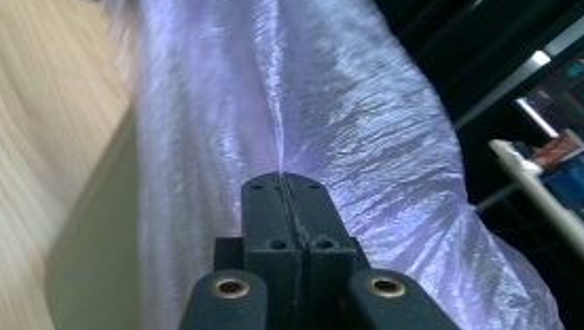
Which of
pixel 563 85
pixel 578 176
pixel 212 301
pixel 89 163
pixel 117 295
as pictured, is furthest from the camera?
pixel 563 85

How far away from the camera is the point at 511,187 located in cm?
180.6

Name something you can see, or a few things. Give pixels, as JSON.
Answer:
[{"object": "film", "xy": [269, 81]}]

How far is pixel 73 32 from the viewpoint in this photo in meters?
0.472

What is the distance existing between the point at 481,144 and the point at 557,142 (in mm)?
514

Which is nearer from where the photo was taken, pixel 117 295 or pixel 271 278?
pixel 271 278

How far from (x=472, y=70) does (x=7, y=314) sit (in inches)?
84.35

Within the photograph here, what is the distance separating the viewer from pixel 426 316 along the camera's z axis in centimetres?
6.4

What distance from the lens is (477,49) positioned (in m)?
2.078

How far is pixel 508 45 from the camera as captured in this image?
6.691ft

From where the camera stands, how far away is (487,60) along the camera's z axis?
2.076m

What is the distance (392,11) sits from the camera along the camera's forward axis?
61.54 inches

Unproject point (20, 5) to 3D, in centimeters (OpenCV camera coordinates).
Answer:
(-27.5, -16.2, 44.0)

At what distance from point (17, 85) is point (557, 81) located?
184.3cm

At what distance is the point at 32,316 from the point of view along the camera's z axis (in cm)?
25.5

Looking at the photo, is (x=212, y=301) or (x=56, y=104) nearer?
(x=212, y=301)

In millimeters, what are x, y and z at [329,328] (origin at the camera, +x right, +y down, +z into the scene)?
(6, 29, 81)

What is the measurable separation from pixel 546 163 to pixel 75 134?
5.033ft
